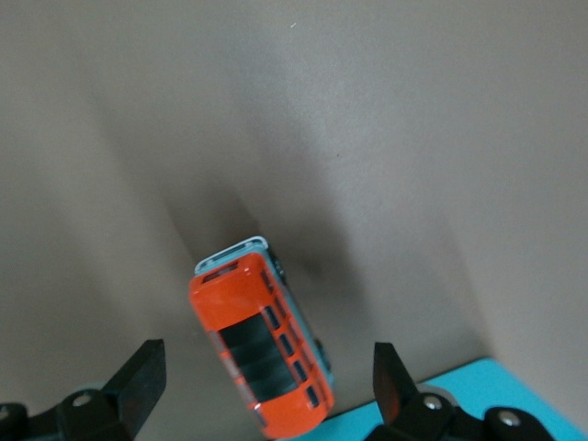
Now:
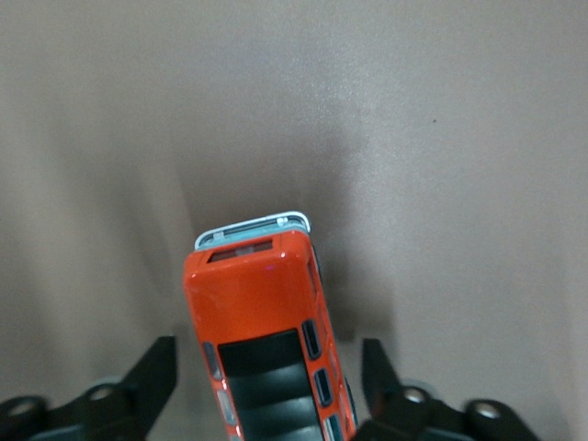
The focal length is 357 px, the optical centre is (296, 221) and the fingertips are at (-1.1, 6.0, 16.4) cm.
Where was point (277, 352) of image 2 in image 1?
[252, 328]
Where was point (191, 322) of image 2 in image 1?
[199, 320]
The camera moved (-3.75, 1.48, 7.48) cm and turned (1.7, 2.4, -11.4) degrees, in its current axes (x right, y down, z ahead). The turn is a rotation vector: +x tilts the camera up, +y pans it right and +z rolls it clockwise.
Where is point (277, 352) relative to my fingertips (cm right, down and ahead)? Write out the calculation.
Same point in image 1: (252, 328)
Lens distortion: small
Without the rotation = (252, 328) rotated by (-1.7, -2.4, 11.4) degrees = (215, 328)
Shift in x = 215 − 277 = -62 px
Pixels from centre = 215 − 296 = -81 px
Depth = (focal length × move right − pixels from centre × move ahead) / shift = (357 × (-3.75) − (-81) × 7.48) / (-62) = (-1338.75 − (-605.88)) / (-62) = -732.87 / (-62) = 11.8 cm
Right of the camera = (x − centre x) × depth / focal length = (277 − 296) × 11.8 / 357 = -0.6 cm
Down from the camera = (y − centre y) × depth / focal length = (352 − 221) × 11.8 / 357 = 4.3 cm
From the fingertips = (right, down, depth) − fingertips = (-0.6, 4.3, 11.8) − (-1.1, 6.0, 16.4) = (0.5, -1.7, -4.6) cm
Between the fingers? no
